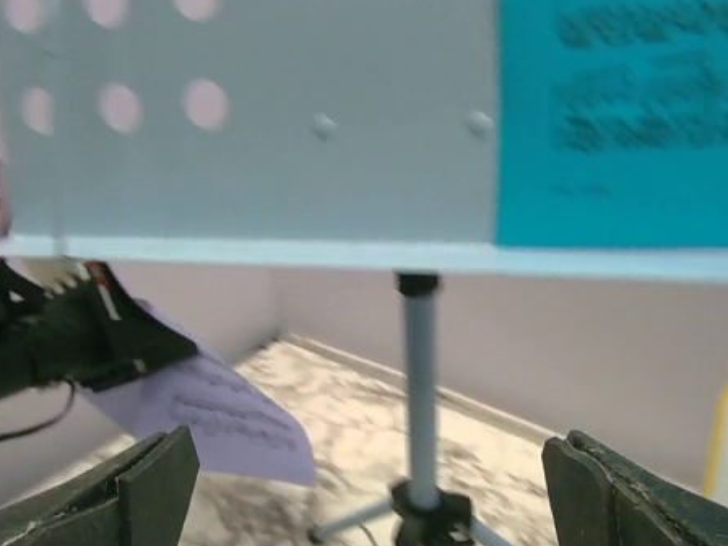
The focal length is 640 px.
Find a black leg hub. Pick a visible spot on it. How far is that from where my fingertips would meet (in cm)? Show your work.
Where the fingertips would meet: at (371, 447), depth ≈ 14.9 cm
Black leg hub: at (436, 530), depth ≈ 42.1 cm
Forward = object depth − fingertip depth = 42.1 − 14.9 = 27.2 cm
Right of the fingertips ≈ 3.2 cm
Down from the fingertips ≈ 9.1 cm
Distance = √(forward² + right² + down²) = √(27.2² + 3.2² + 9.1²) = 28.9 cm
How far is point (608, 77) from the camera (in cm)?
22.8
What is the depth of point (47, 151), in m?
0.295
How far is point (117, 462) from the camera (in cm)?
12.1
